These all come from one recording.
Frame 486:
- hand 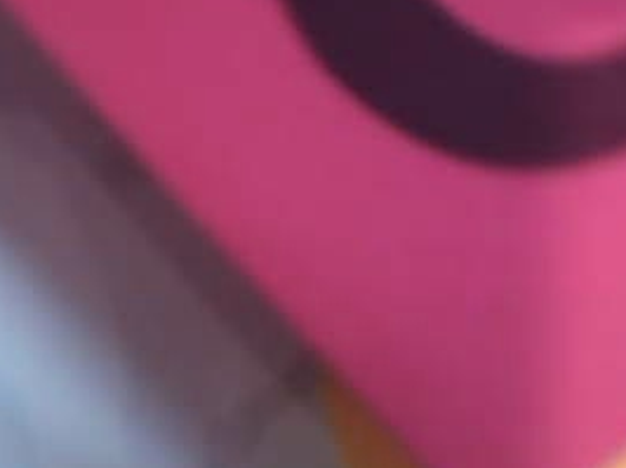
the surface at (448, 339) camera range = 59 millimetres
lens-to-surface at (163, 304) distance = 108 millimetres
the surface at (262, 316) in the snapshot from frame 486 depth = 109 millimetres
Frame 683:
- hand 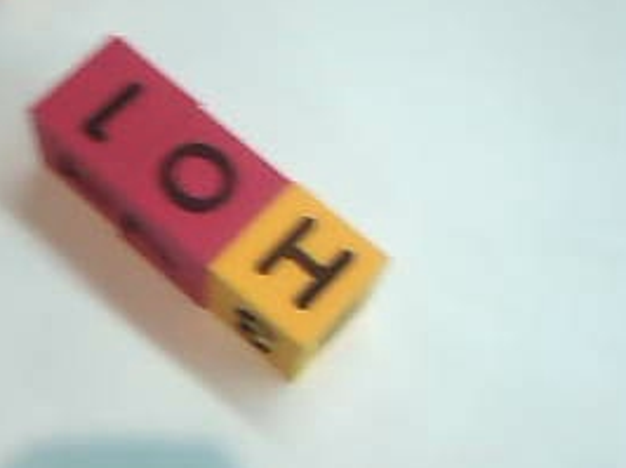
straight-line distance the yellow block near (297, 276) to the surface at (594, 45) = 219 millimetres
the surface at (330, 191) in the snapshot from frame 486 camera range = 57 millimetres
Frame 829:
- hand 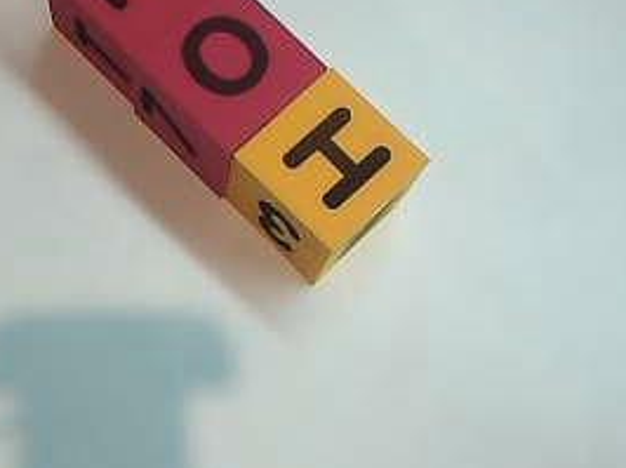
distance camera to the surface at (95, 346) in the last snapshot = 396 millimetres
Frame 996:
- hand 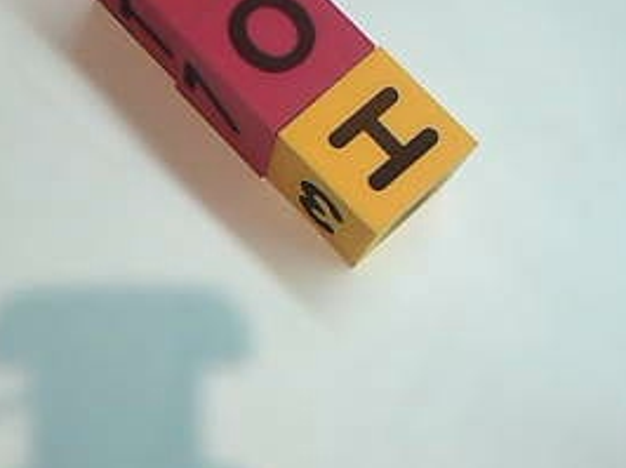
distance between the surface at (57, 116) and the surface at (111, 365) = 101 millimetres
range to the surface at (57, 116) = 411 millimetres
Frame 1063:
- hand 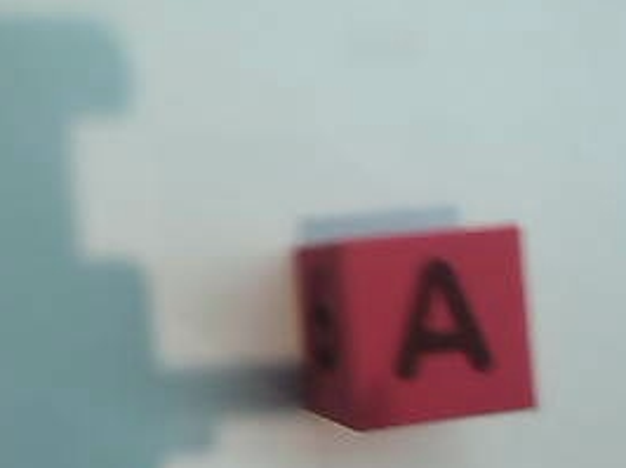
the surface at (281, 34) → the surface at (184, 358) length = 105 millimetres
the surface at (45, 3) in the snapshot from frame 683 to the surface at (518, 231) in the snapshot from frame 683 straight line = 243 millimetres
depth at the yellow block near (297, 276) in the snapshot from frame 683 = 389 millimetres
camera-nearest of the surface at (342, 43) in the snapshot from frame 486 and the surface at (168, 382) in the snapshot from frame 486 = the surface at (342, 43) in the snapshot from frame 486
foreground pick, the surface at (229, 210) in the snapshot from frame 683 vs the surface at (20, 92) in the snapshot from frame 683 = the surface at (229, 210) in the snapshot from frame 683
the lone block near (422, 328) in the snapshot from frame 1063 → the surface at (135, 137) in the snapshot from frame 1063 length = 103 millimetres
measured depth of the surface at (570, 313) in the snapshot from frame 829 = 426 millimetres
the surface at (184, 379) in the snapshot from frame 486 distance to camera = 109 millimetres
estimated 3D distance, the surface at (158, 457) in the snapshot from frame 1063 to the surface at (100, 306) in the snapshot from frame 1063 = 48 millimetres
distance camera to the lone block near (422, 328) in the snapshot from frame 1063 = 284 millimetres
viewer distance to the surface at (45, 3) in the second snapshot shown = 499 millimetres
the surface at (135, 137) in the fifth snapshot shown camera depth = 318 millimetres
